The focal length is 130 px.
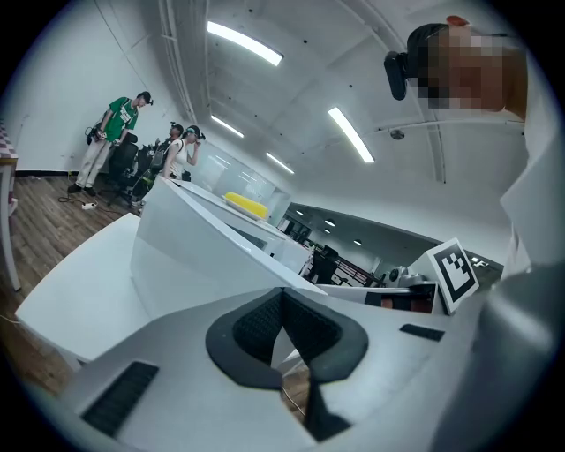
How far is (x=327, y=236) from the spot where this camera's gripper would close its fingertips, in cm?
679.7

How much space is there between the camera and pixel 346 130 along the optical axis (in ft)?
5.59

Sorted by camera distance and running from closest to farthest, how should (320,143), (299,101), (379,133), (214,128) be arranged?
(379,133) → (299,101) → (320,143) → (214,128)

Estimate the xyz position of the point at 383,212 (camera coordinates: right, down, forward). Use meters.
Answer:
(2.448, -0.265, 2.707)

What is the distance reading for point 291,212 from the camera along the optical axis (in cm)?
584.5

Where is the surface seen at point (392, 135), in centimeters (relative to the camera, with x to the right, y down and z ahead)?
(152.3, -120.1, 129.8)

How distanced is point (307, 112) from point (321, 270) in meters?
3.62

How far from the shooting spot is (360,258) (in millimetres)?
6603

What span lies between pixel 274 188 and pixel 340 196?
2.86 m

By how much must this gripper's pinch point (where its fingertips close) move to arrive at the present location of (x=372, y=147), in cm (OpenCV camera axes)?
(221.0, -187.3, 246.3)

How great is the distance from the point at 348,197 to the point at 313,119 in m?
2.35

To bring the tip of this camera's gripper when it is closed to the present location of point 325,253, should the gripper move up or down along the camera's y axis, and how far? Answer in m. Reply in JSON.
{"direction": "down", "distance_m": 0.431}

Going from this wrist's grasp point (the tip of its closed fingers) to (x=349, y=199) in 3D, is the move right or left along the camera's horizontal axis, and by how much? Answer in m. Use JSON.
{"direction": "right", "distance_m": 1.986}

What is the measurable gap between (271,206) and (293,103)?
12.677ft

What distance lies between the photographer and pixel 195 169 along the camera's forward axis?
4372mm

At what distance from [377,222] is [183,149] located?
390.5 cm

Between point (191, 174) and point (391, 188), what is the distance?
6393 millimetres

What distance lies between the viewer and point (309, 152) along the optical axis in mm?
4412

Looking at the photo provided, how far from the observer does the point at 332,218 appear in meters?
6.13

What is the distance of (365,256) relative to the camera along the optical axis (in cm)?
661.7

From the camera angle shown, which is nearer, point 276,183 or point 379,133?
point 379,133

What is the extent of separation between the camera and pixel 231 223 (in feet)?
1.06

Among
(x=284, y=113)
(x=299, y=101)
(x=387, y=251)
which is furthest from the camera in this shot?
(x=387, y=251)

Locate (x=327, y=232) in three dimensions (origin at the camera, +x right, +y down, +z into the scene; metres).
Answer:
(2.310, 0.458, 6.408)

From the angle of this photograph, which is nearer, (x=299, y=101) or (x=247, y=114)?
(x=299, y=101)

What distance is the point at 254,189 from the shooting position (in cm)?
535.3

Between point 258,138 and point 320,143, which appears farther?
point 258,138
